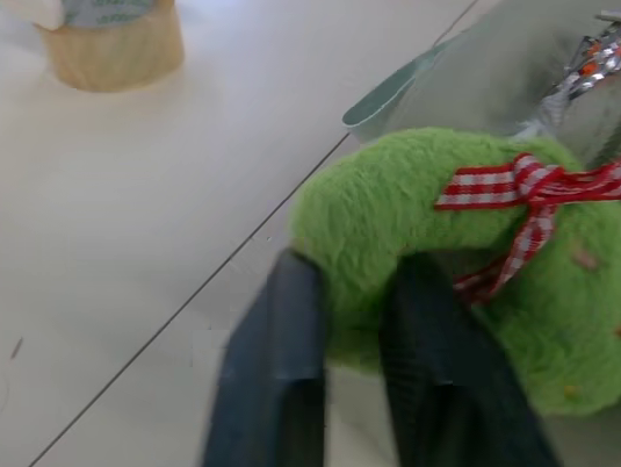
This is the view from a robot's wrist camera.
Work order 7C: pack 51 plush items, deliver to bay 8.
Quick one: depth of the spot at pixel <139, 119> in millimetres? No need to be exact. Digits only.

330

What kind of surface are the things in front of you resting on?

A pale, smooth surface with a dark seam

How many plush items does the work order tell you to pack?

51 plush items

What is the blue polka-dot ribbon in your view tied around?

The ribbon is red and white checked, not blue polka-dot; it's on the fuzzy green item.

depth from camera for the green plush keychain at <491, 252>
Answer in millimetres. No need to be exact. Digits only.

85

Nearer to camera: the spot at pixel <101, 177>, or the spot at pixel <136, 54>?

spot at pixel <101, 177>

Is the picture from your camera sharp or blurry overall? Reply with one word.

Blurry

